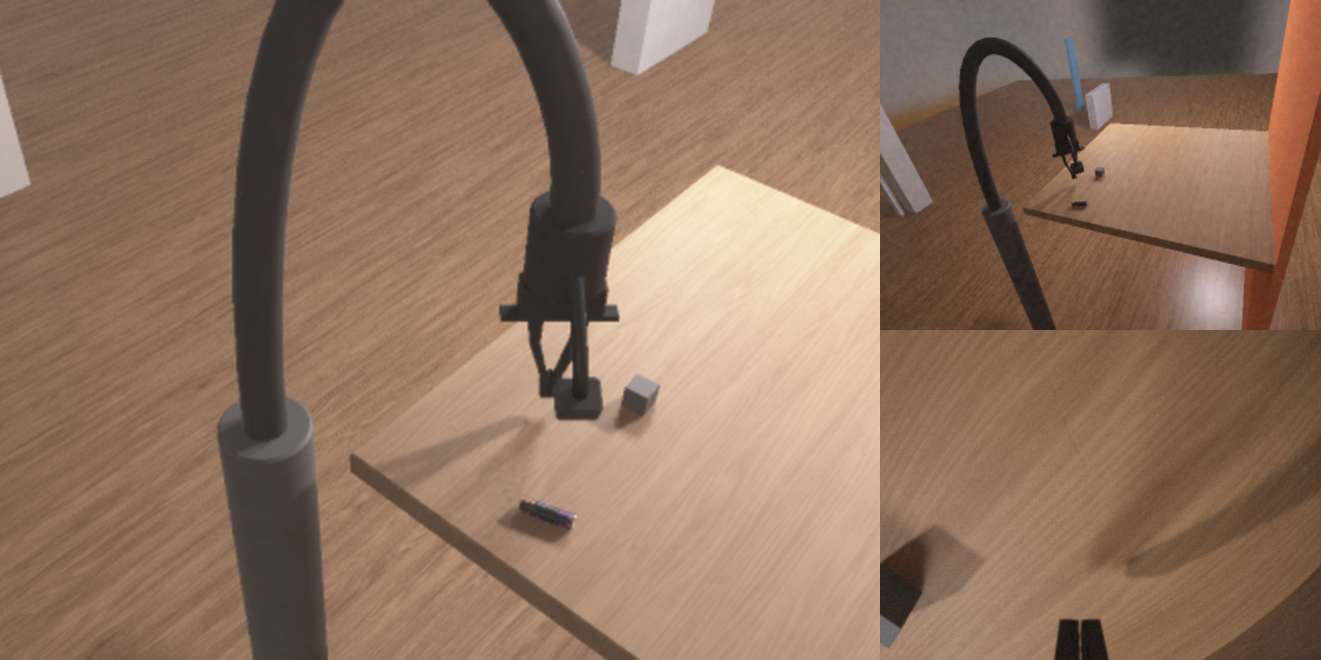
Which is nearest the camera out of the spot at 949,631 and the cube at 883,604?
The cube at 883,604

Does the spot at 919,632 fall at a range of less than 0.3 m from the camera?
Yep

More than 0.2 m between the camera and the spot at 1104,396?
Nope

What depth would a depth sensor at the camera report for the spot at 1014,510? Roughly is fine.
~0.11 m

